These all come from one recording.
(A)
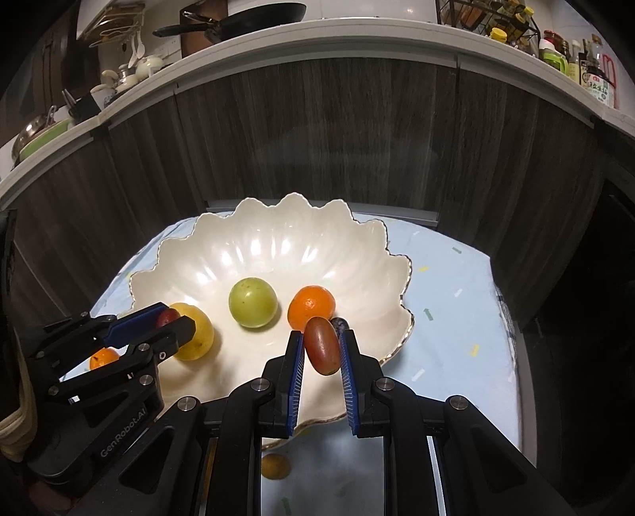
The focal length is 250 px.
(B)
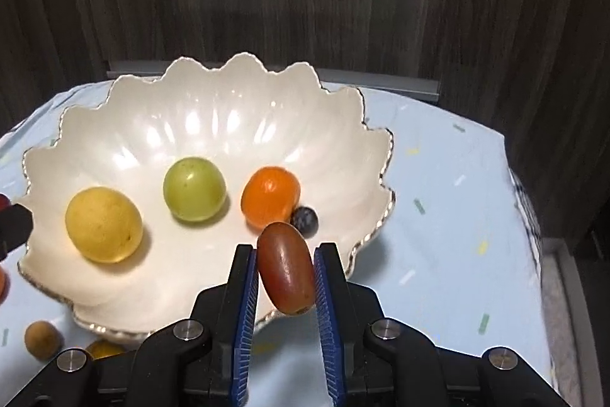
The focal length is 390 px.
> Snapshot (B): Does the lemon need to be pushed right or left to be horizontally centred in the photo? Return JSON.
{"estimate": "right"}
